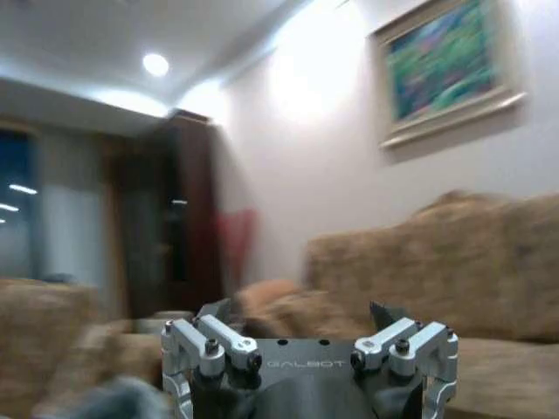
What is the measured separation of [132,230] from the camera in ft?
11.201

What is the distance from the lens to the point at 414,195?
2015mm

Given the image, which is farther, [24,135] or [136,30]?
[24,135]

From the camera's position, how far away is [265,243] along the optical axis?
2.812 meters

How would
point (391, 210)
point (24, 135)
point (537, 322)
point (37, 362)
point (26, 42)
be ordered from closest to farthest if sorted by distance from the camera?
1. point (537, 322)
2. point (37, 362)
3. point (391, 210)
4. point (26, 42)
5. point (24, 135)

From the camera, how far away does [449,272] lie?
62.65 inches

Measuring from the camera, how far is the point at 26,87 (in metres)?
2.570

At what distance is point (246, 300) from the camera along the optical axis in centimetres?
221.0

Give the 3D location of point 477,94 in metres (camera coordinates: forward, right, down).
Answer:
(1.783, 1.244, -0.573)

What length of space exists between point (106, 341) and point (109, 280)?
2.568 metres

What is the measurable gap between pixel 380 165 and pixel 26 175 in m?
3.855

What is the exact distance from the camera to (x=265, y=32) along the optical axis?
272.0 cm

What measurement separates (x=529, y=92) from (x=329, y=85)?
4.283ft

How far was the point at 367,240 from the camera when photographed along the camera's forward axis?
6.281 feet

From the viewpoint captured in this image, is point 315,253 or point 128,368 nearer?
point 128,368

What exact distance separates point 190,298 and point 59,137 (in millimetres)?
2450

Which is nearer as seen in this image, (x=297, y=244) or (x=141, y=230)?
(x=297, y=244)

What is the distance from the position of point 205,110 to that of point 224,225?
3.787 feet

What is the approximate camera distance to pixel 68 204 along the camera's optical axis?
11.645 feet

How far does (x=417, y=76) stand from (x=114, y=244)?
356.8cm

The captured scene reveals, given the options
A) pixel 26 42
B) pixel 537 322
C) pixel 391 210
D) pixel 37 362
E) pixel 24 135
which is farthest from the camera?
pixel 24 135

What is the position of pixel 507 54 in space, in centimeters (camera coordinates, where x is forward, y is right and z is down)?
(167.1, 134.3, -71.7)

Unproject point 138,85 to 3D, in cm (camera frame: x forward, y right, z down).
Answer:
(328.9, -166.4, -112.8)
